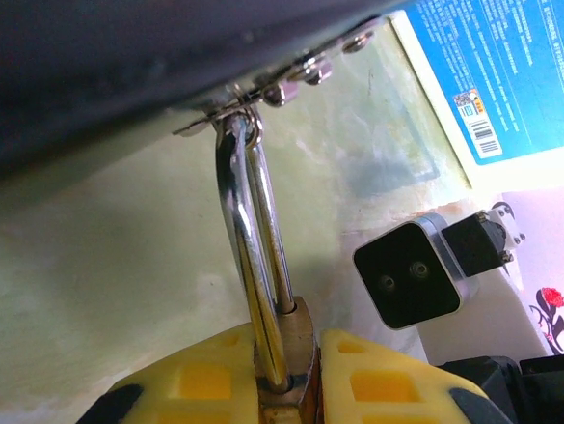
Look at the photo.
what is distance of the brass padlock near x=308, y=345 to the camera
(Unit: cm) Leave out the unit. 7.9
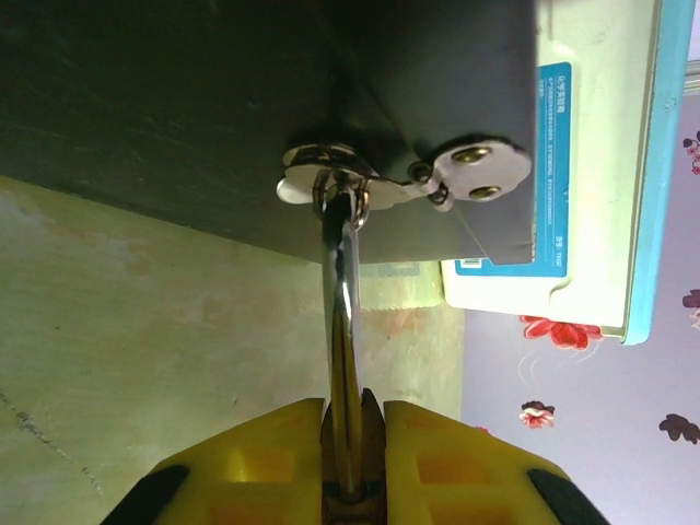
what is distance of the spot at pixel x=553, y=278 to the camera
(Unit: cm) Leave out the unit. 39.1
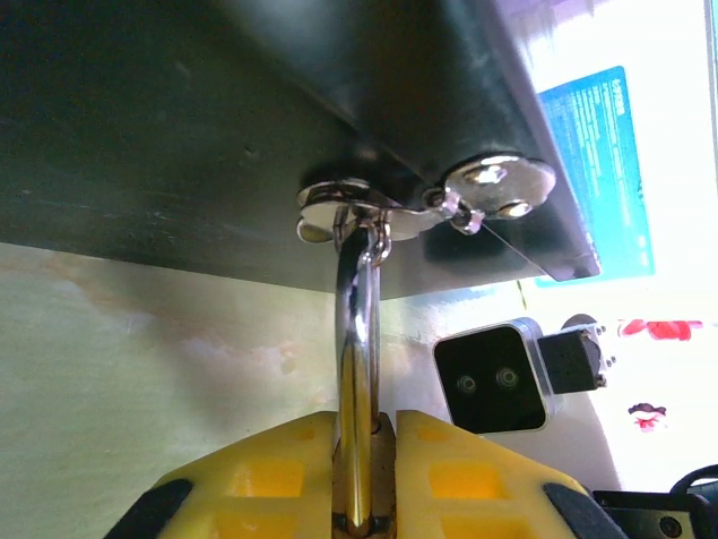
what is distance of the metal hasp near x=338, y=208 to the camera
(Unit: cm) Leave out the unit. 6.5
